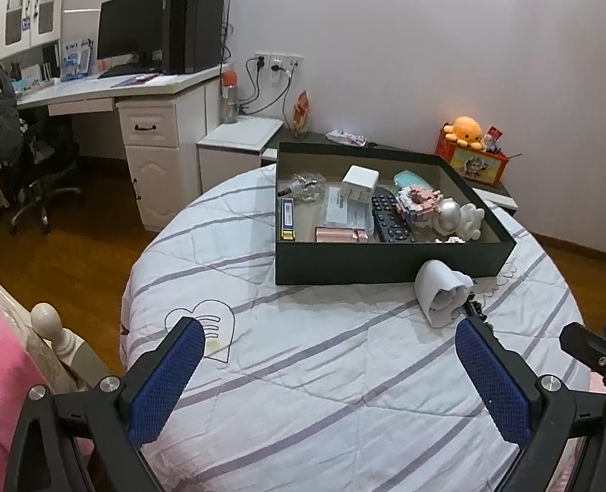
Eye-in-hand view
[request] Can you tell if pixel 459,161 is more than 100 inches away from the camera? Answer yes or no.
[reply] No.
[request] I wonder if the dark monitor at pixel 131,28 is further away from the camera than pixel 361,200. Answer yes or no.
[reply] Yes.
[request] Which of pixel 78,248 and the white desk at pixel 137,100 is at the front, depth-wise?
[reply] The white desk at pixel 137,100, by the look of it.
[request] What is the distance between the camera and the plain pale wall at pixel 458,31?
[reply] Somewhere near 39.5 inches.
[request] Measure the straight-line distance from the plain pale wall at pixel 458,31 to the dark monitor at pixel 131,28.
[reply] That's roughly 64.6 inches.
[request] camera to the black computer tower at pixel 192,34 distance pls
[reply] About 38.4 inches.
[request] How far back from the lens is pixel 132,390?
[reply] I'd say 2.7 inches.
